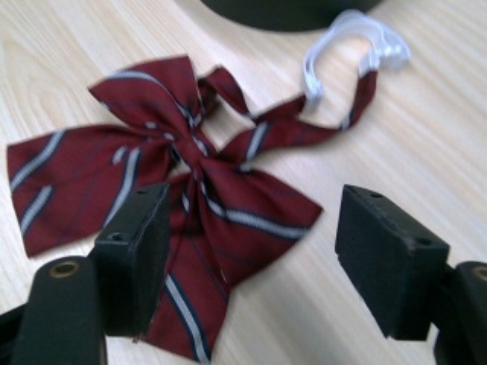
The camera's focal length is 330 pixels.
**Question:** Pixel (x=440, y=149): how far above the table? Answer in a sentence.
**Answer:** Measured up from the table, pixel (x=440, y=149) is at 0.0 centimeters.

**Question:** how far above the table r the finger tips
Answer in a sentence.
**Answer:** The tool tip's height over the table is 5.3 centimeters.

